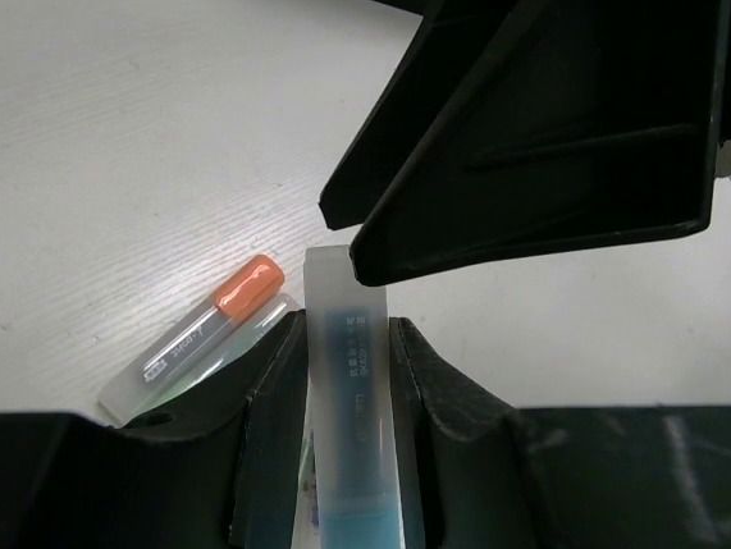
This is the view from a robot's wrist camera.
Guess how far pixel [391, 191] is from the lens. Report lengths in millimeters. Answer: 115mm
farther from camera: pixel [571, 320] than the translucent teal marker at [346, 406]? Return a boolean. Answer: true
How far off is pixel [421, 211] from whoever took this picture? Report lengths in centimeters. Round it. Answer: 11cm
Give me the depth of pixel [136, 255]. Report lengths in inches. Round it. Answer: 11in
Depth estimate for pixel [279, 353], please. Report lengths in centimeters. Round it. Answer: 11cm
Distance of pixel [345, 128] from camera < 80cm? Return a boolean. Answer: true
